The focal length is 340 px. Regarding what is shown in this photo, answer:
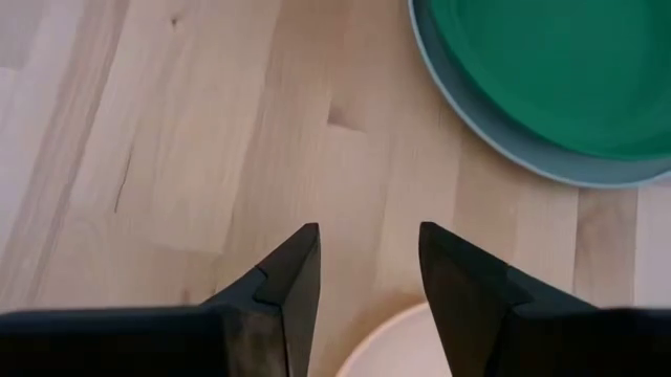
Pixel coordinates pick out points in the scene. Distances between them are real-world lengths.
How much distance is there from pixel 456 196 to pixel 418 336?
9.2cm

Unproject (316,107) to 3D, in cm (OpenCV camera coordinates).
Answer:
(-1.3, -5.3, 21.9)

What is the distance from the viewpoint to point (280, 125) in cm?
21.5

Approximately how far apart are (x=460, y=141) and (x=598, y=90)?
0.354 ft

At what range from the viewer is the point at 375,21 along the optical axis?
23.3 centimetres

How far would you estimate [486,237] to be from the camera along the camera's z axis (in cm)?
22.3

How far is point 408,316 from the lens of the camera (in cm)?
20.5

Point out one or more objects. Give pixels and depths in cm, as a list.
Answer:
- light blue plate (493,136): 21.6 cm
- peach plate (404,351): 20.5 cm

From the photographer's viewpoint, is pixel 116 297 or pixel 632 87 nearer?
pixel 116 297

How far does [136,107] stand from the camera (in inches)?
8.06

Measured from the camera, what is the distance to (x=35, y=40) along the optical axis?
203 millimetres

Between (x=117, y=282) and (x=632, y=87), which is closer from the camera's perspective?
(x=117, y=282)

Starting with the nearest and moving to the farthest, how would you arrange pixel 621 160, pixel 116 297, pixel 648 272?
1. pixel 116 297
2. pixel 621 160
3. pixel 648 272

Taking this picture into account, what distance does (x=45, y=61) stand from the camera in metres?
0.20

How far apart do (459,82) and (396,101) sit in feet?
0.14

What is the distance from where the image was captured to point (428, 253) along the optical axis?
0.316 ft

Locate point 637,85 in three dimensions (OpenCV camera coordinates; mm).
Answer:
(216, -75, 241)

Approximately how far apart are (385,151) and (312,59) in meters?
0.08
